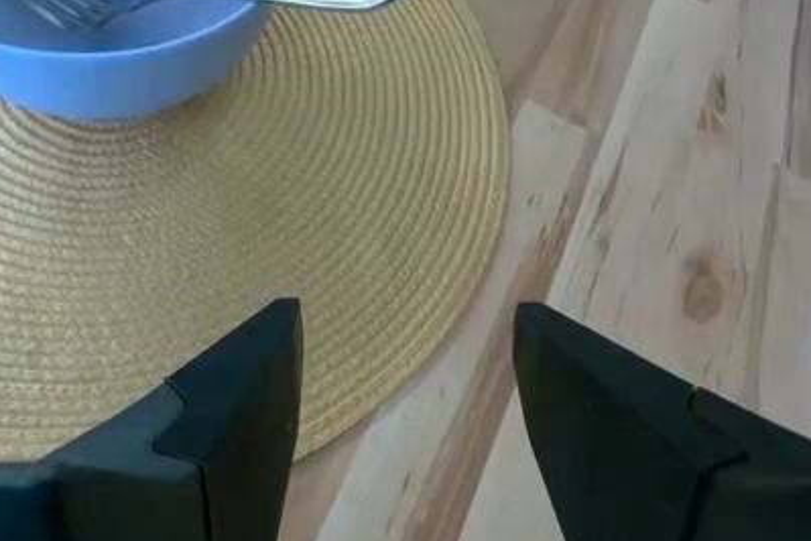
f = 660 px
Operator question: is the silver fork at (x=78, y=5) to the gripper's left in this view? Yes.
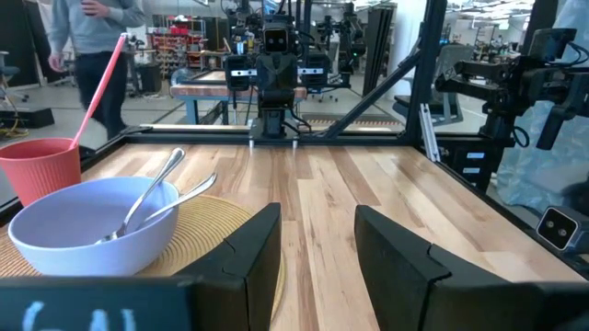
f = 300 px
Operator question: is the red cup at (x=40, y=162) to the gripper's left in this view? Yes.
